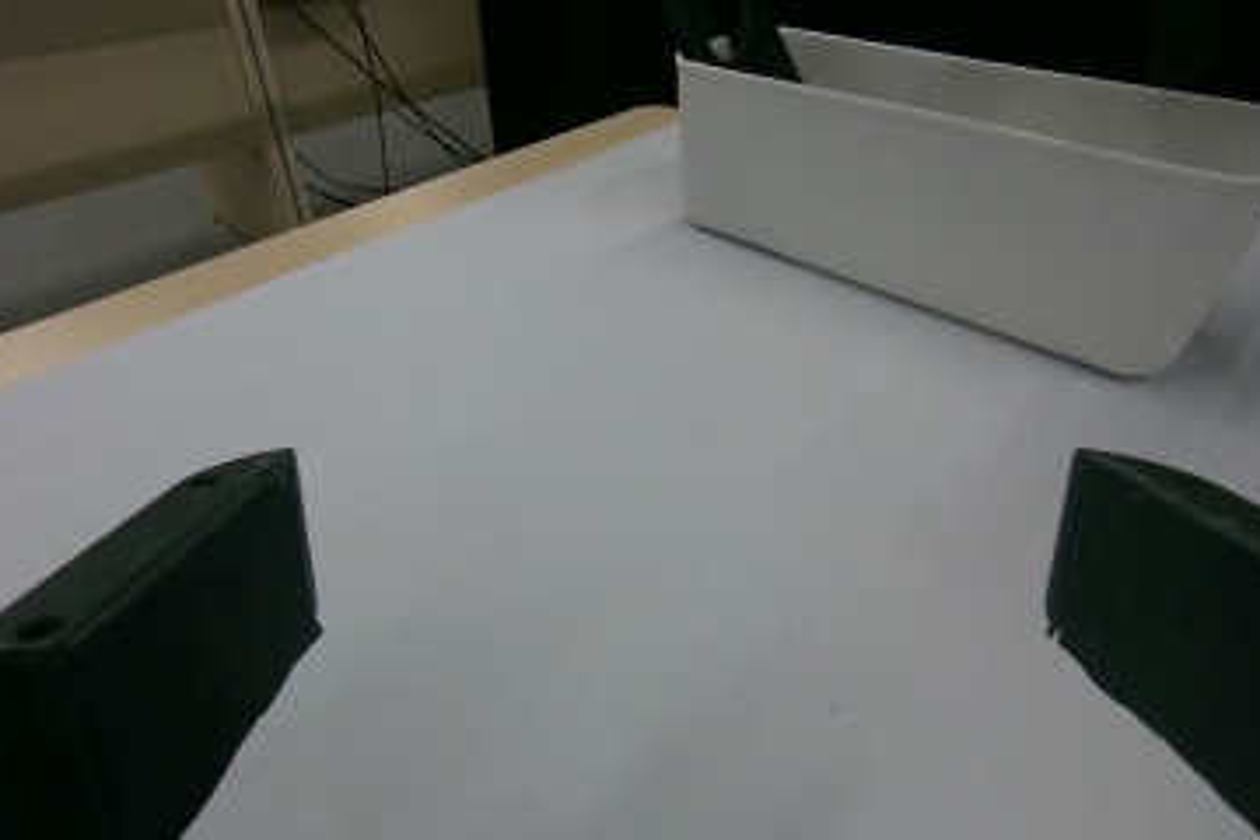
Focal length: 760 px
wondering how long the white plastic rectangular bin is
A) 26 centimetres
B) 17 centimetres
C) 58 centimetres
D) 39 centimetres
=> A)
